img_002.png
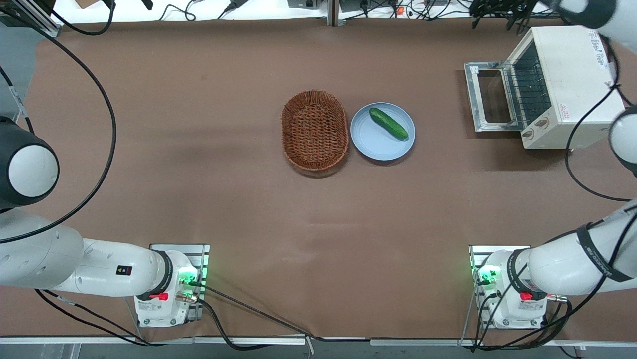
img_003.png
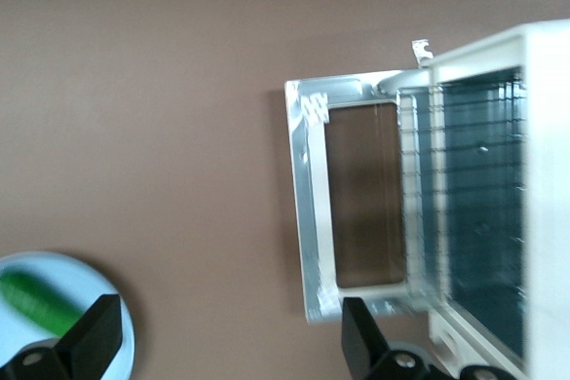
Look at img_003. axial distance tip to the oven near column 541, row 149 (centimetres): 12.3
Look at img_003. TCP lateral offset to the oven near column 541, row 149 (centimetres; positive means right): 21.1
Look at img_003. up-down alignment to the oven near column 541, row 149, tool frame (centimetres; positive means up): 5.2
